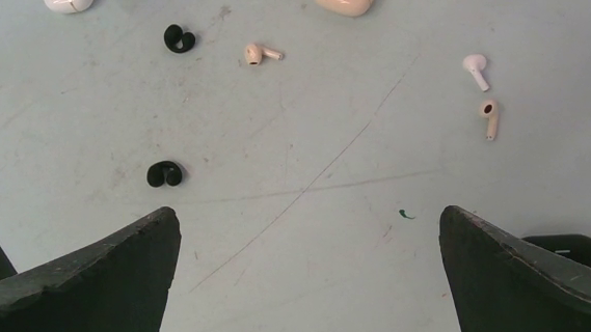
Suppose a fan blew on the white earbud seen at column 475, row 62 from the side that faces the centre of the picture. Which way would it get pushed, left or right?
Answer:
Right
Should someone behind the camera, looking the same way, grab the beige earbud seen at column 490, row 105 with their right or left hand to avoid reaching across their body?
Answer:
Right
